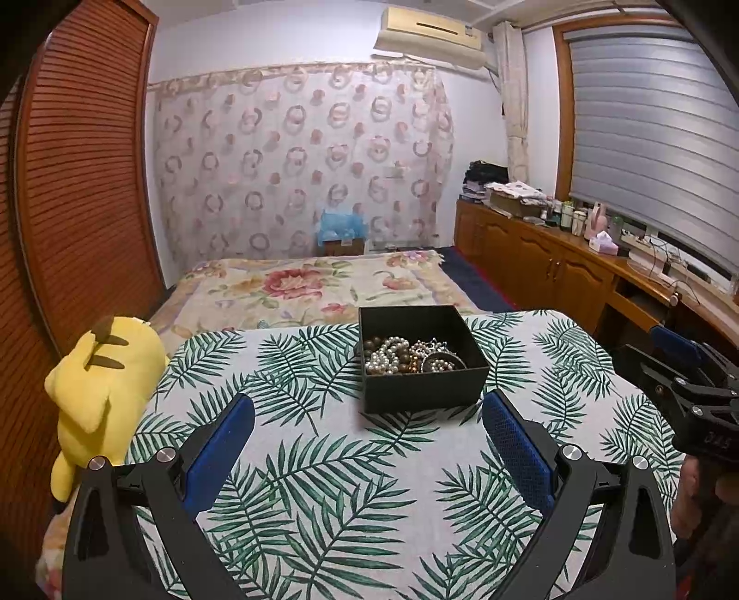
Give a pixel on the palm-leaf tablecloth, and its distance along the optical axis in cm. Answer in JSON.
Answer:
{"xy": [323, 461], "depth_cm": 23.2}

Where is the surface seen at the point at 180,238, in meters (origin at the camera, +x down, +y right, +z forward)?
(-0.588, -1.464, 1.795)

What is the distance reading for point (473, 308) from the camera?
105.9cm

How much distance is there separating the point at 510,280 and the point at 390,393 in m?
1.730

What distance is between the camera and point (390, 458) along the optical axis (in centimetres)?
23.8

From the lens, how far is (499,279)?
1.816m

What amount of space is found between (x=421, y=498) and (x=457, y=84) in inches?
101.59

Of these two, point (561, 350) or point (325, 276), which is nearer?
point (561, 350)

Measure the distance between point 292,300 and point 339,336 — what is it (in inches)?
28.67

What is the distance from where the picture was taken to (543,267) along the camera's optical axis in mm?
1393

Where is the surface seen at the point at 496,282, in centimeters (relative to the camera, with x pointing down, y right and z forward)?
(-22.6, 89.8, 186.3)

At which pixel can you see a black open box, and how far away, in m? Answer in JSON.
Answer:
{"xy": [423, 385], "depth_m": 0.265}

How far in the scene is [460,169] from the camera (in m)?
2.050

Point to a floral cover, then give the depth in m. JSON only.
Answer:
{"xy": [319, 286], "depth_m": 1.183}

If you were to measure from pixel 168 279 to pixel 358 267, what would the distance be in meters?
1.642

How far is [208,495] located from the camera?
6.1 cm

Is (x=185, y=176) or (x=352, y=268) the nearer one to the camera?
(x=352, y=268)

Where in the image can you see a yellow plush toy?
(101,383)

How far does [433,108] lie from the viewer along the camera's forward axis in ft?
5.719

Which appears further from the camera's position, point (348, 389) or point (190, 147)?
point (190, 147)

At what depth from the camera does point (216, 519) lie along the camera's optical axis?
16.6 cm
